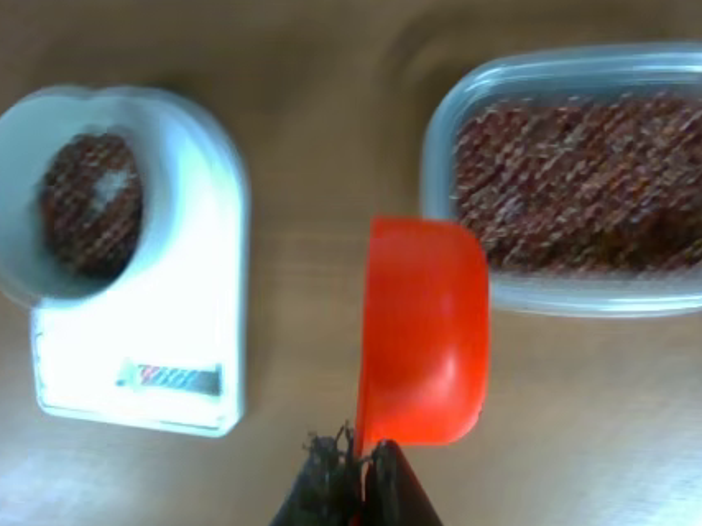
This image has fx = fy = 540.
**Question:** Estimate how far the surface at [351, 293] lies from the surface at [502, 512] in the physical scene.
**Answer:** About 167 mm.

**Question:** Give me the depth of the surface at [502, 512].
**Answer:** About 328 mm.

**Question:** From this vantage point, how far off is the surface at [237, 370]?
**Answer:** About 353 mm.

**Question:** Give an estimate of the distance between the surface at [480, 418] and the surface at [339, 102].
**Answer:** About 221 mm.

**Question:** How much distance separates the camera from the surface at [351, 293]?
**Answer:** About 349 mm.

